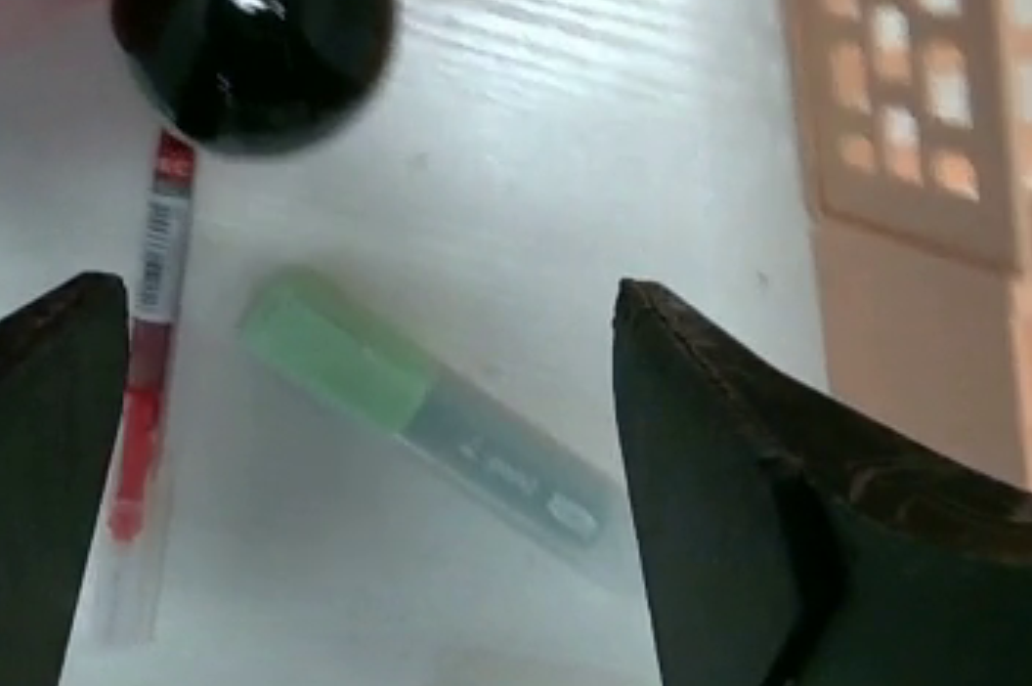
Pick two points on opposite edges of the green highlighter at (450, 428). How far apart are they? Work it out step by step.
True size ≈ 2.1 cm
Endpoints: (428, 462), (478, 387)
Apparent size = √((478 - 428)² + (462 - 387)²) = 90 px
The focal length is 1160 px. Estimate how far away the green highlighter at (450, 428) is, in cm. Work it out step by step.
Depth = focal length · true size / apparent size = 1160 · 2.1 / 90 = 27.1 cm
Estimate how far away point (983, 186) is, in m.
0.203
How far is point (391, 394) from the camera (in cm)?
26.7
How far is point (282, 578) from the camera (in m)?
0.285
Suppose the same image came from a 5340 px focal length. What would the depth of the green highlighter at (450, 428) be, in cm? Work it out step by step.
Depth = focal length · true size / apparent size = 5340 · 2.1 / 90 = 124.6 cm
